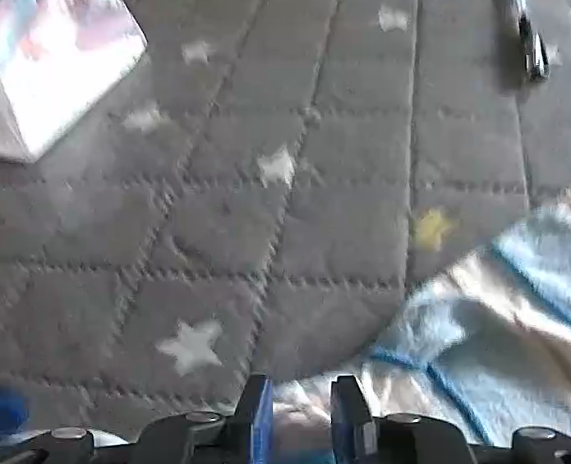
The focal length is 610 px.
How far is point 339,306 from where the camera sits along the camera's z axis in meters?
0.222

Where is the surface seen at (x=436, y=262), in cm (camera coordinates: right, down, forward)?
(5.9, 1.2, 23.2)

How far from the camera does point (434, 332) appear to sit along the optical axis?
20.0 cm

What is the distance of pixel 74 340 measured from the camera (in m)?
0.222

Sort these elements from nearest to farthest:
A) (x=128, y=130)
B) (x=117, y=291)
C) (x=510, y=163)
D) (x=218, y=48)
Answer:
(x=117, y=291)
(x=510, y=163)
(x=128, y=130)
(x=218, y=48)

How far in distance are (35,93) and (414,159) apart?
0.630 feet

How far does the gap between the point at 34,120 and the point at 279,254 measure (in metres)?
0.152

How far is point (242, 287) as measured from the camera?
233 mm

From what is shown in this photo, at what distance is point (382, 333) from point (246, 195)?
0.303 feet

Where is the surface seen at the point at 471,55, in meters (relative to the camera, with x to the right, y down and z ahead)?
(0.107, -0.102, 0.330)

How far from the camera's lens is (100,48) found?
1.096 feet

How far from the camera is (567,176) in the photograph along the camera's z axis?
25.8 centimetres

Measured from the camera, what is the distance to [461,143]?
0.278 m

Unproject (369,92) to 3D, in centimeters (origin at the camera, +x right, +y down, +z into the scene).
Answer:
(4.4, -7.3, 31.1)

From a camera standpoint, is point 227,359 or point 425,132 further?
point 425,132

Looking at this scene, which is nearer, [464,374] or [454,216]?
[464,374]

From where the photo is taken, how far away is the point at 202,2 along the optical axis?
1.335 ft

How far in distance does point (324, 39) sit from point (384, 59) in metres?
0.042

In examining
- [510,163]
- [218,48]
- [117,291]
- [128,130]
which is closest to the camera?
[117,291]

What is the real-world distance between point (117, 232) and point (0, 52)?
11.8cm

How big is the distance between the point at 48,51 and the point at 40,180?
70mm

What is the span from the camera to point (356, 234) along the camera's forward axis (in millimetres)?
245
